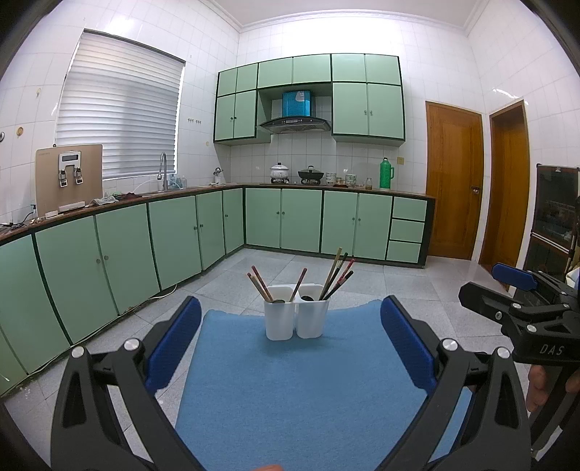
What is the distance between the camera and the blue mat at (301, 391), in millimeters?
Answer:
357 millimeters.
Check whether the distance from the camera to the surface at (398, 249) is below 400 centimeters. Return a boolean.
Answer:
True
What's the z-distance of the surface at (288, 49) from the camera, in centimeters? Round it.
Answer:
241 centimeters.
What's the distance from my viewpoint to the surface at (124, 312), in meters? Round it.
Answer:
1.14 meters.
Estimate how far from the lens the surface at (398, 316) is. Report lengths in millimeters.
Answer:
94 millimeters.
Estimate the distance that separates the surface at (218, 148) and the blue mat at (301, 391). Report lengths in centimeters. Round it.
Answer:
306 centimeters.
